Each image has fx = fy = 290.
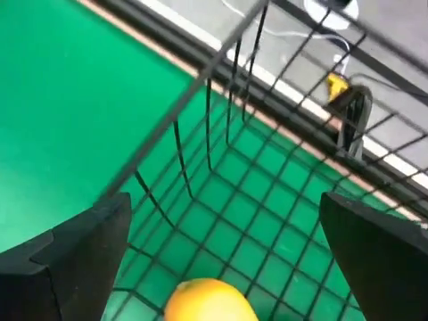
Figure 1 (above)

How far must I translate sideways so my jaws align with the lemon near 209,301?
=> 9 millimeters left
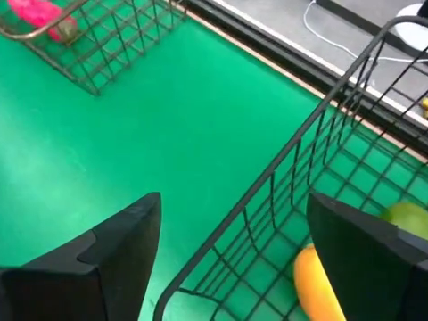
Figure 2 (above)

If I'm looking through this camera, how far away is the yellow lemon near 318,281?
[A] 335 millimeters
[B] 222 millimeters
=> B
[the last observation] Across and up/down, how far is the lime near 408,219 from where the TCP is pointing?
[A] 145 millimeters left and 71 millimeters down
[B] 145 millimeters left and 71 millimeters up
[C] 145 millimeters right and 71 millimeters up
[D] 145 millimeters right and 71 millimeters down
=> D
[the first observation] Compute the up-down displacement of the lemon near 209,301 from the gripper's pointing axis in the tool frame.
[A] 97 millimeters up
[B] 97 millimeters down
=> B
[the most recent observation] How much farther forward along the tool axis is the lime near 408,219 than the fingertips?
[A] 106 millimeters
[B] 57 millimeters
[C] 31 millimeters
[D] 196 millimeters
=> A
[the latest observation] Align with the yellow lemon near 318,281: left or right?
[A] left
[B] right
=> B
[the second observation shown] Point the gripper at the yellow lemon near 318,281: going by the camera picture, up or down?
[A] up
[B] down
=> B
